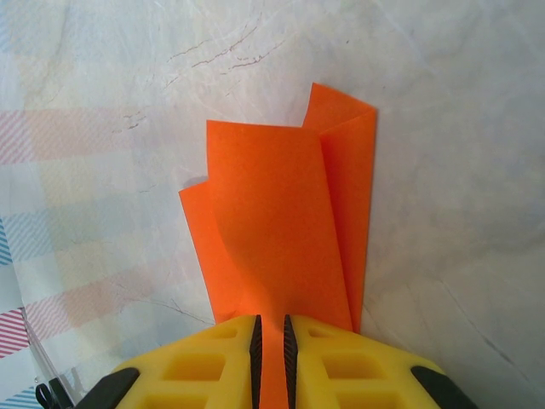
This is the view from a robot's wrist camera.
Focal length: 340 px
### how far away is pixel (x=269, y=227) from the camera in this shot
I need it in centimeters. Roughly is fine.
approx. 8 cm

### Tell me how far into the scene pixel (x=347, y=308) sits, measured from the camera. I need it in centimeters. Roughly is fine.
approx. 8 cm

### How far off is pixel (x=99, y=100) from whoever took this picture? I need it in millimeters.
approx. 156 mm

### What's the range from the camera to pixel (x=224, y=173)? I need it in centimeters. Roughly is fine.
approx. 8 cm

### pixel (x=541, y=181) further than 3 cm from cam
yes

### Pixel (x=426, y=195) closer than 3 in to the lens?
yes

